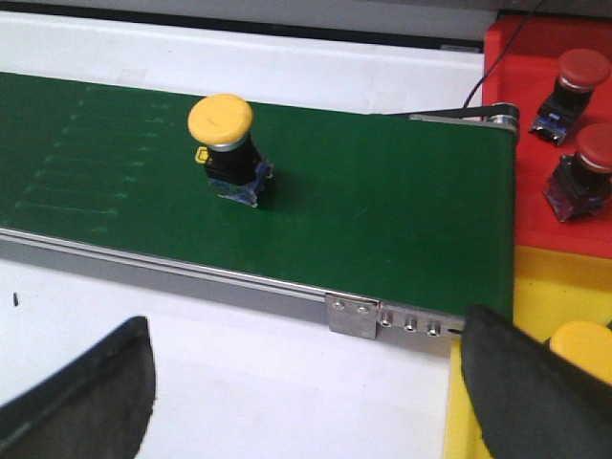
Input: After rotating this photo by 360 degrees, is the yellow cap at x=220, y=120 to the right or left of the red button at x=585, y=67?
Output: left
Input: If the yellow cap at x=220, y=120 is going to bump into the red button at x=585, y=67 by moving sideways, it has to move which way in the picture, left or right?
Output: right
